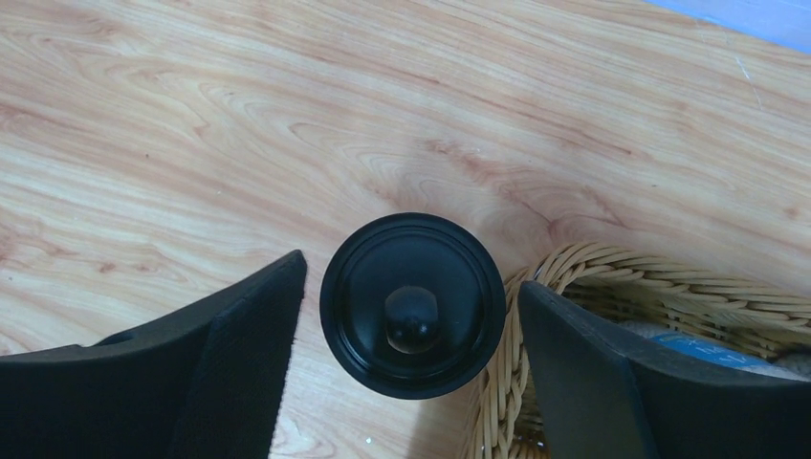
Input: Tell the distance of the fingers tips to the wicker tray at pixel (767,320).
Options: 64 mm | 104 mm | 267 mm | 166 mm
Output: 166 mm
